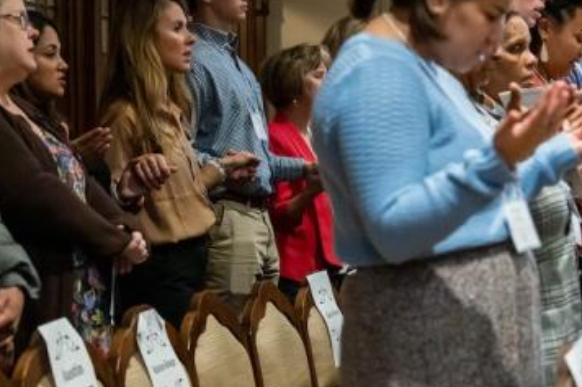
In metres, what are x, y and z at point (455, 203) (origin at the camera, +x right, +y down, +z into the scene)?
(0.20, 0.01, 1.83)

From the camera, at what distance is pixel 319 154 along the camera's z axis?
6.44 ft

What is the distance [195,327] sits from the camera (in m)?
3.13

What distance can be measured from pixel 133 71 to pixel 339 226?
1.95 m

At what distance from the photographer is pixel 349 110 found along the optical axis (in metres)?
1.88

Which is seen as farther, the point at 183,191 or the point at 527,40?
the point at 183,191

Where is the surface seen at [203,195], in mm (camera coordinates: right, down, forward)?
(-227, 4, 3880)

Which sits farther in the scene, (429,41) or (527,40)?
(527,40)

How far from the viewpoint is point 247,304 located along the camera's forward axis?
3483 millimetres

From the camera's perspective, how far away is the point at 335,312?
3.96 metres

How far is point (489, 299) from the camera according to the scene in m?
1.92

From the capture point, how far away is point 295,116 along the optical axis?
16.0ft

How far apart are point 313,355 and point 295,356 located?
5.7 inches

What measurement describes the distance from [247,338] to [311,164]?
120 cm

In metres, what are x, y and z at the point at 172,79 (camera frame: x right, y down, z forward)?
(-0.31, -0.30, 3.95)

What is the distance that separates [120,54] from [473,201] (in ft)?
7.16

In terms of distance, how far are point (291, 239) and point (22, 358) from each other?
2.30m

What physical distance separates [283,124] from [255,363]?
158cm

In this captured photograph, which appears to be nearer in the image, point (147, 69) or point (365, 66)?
point (365, 66)

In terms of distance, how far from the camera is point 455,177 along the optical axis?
184 cm

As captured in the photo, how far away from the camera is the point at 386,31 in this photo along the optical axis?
1.98 metres

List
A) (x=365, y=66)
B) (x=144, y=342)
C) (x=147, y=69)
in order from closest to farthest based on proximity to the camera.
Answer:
(x=365, y=66) < (x=144, y=342) < (x=147, y=69)

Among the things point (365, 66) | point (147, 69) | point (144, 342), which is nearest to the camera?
point (365, 66)
